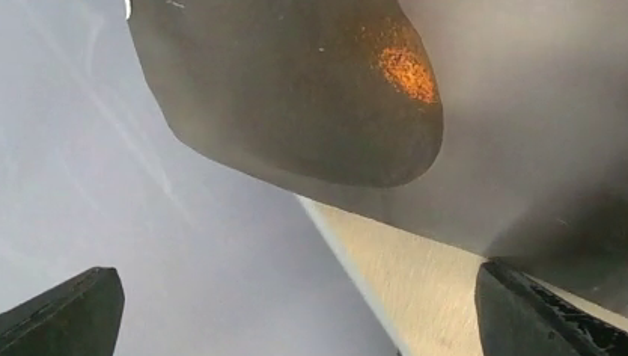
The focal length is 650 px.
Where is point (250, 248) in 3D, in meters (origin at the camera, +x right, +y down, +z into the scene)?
(-0.021, 0.023, 0.219)

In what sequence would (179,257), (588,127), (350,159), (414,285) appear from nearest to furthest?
(588,127) < (350,159) < (414,285) < (179,257)

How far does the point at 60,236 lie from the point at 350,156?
0.291 feet

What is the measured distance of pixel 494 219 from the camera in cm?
13.0

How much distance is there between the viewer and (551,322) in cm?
10.4

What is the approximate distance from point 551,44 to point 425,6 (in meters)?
0.021

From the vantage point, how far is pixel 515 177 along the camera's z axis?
0.118 meters

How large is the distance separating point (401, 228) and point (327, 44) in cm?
5.1

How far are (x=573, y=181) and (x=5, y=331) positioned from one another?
9.6 cm

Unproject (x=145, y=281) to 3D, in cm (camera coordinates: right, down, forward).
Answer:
(-5.1, 3.1, 19.8)

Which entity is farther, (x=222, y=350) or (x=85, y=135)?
(x=222, y=350)

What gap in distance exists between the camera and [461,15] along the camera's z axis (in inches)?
3.97

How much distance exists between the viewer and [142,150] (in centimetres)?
19.5

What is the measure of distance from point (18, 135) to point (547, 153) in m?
0.134

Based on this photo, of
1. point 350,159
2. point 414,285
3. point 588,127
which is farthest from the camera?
point 414,285

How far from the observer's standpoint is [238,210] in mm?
215

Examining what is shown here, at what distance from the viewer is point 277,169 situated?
0.164m

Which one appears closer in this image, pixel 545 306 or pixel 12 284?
pixel 545 306

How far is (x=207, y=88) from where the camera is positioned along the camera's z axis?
155 mm

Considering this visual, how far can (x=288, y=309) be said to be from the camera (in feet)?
0.757

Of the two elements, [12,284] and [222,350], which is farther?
[222,350]

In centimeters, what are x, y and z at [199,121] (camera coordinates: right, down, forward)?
(-2.9, -1.5, 16.8)

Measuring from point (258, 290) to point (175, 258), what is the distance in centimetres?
3.3
